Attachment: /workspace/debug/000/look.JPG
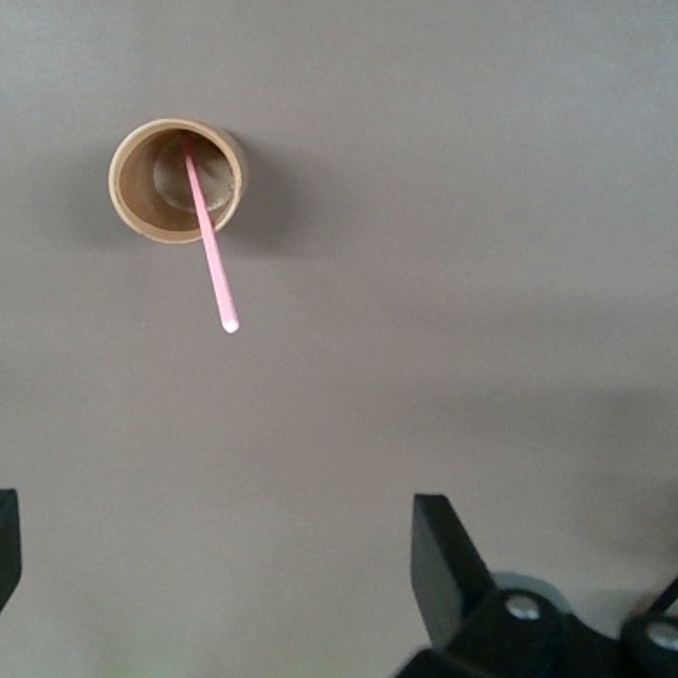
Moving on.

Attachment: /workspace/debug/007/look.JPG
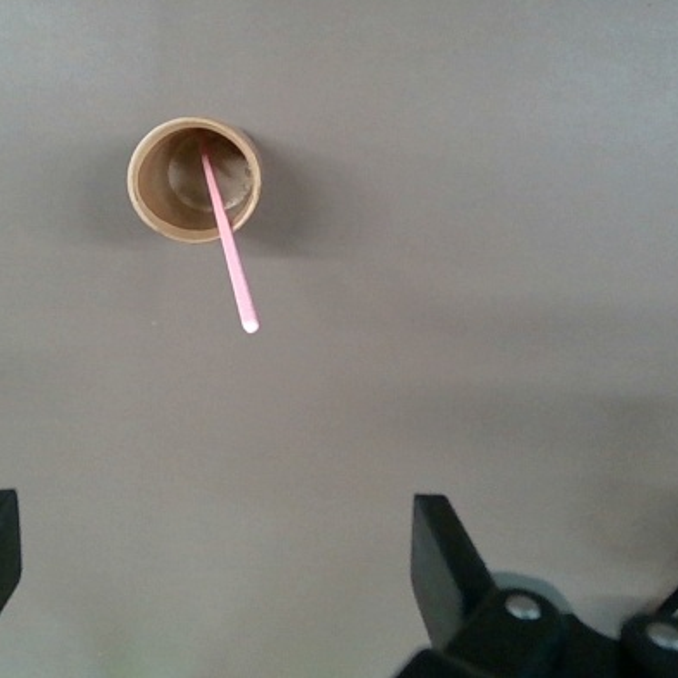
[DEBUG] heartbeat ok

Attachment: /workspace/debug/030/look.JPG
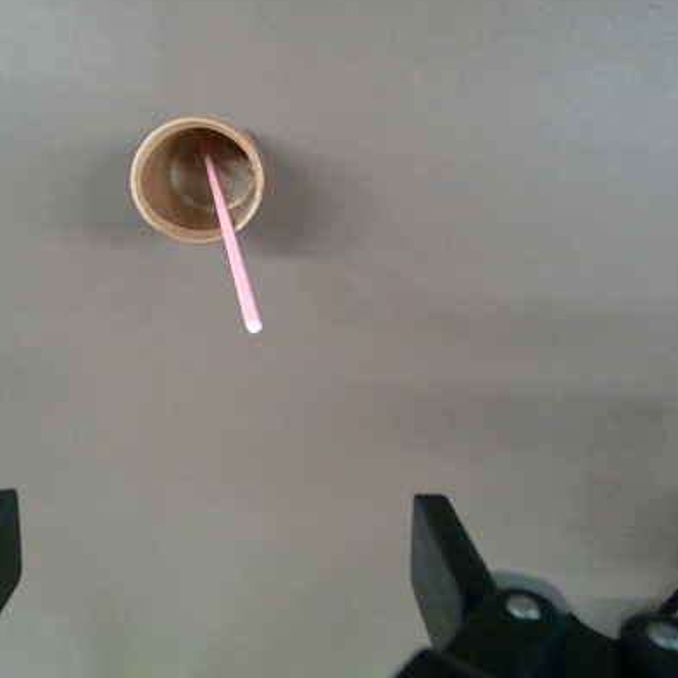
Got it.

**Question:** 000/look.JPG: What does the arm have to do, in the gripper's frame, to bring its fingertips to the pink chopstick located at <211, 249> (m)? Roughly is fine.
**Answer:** Left: 0.02 m / up: 0.04 m / forward: 0.24 m.

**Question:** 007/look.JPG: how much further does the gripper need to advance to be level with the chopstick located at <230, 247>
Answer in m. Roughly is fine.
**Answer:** About 0.24 m.

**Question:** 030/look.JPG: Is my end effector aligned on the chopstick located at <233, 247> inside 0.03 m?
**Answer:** No.

